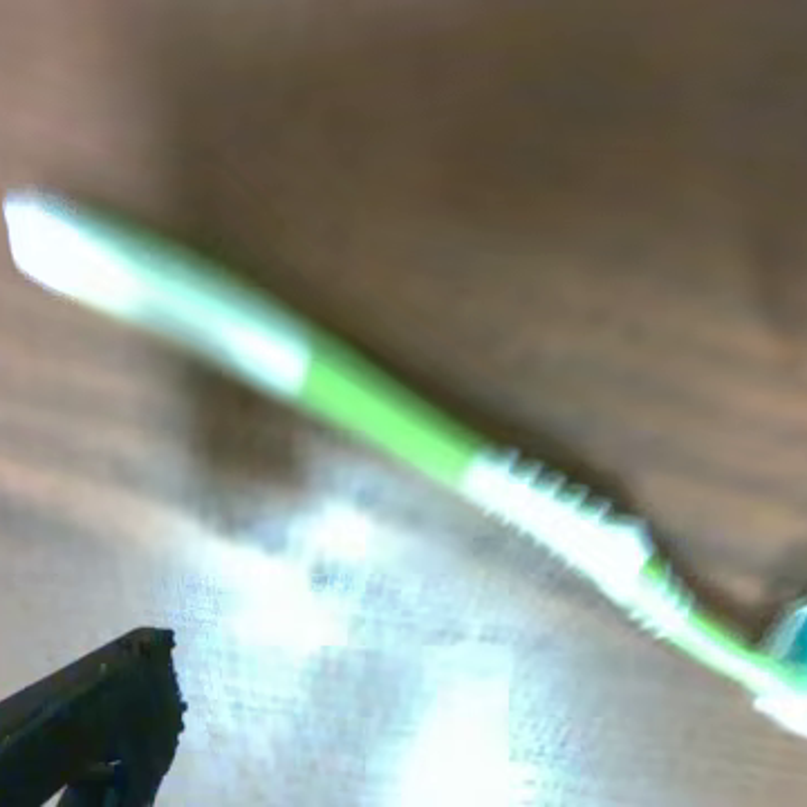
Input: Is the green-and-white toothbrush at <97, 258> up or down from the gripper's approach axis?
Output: Shift up.
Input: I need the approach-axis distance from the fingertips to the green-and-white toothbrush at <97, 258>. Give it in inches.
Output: That'd be 1.7 in.
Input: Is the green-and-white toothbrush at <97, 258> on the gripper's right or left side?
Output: Looks like left.
